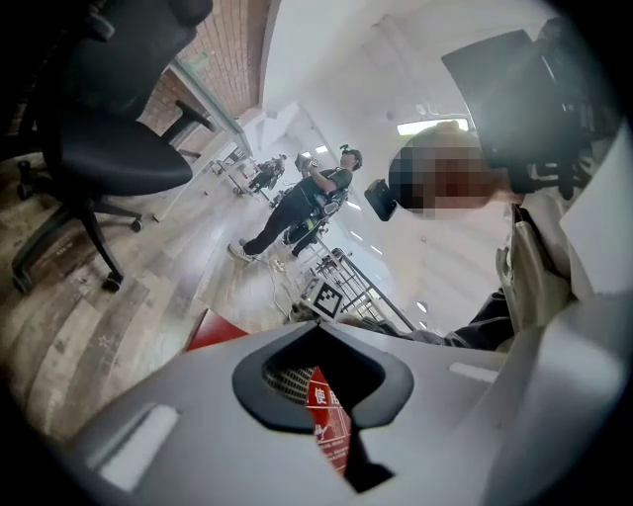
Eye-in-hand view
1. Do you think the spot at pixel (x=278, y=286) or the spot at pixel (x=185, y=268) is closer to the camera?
spot at pixel (x=185, y=268)
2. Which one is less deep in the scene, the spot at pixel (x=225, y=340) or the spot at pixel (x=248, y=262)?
spot at pixel (x=225, y=340)
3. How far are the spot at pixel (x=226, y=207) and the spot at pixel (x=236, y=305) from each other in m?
1.64
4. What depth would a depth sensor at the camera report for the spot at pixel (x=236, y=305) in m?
0.89
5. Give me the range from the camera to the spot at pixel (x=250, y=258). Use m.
1.55
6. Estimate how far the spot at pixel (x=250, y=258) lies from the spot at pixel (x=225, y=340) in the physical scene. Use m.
1.56
